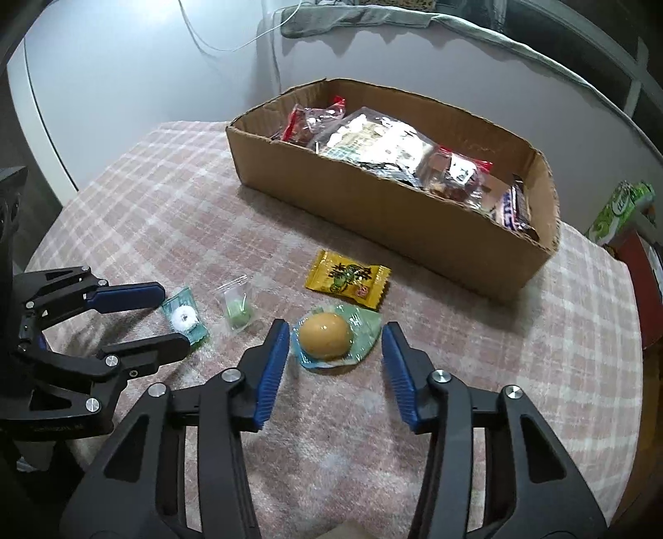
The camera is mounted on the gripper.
Along the camera's viewing axis, the surface at (x=371, y=303) is 6 in out.
Measured from the camera, the surface at (x=453, y=227) is 5 in away.
The surface at (x=450, y=194) and the surface at (x=464, y=288) sit about 3 in from each other.
When the surface at (x=464, y=288) and the surface at (x=208, y=390) are compared by distance to the camera, the closer is the surface at (x=208, y=390).
